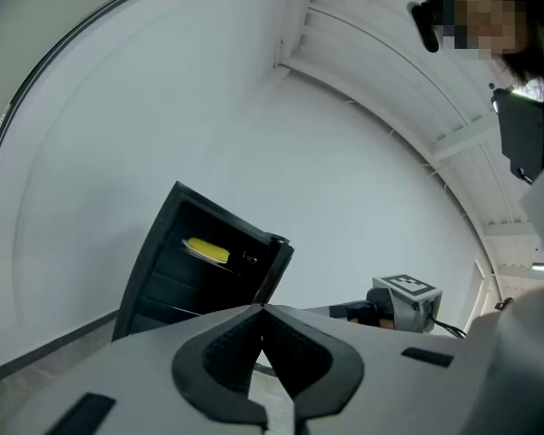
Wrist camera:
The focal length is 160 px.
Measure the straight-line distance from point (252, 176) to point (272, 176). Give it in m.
About 0.15m.
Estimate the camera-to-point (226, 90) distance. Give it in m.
About 0.91m.
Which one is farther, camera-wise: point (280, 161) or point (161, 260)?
Point (280, 161).
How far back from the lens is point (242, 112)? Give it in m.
About 1.24m.
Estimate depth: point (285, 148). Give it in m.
About 1.26m.
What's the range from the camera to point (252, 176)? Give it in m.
About 1.19m.
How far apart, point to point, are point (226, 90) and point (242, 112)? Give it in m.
About 0.34m.
